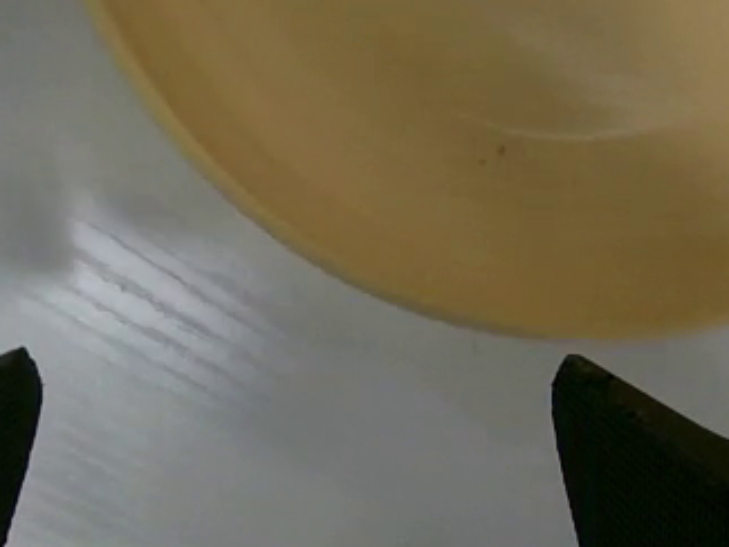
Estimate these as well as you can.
The off-center distance of the plate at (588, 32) from the gripper centerline is 53 millimetres right.
Along the tool axis, the plate sits beyond the tool tip by 54 millimetres.
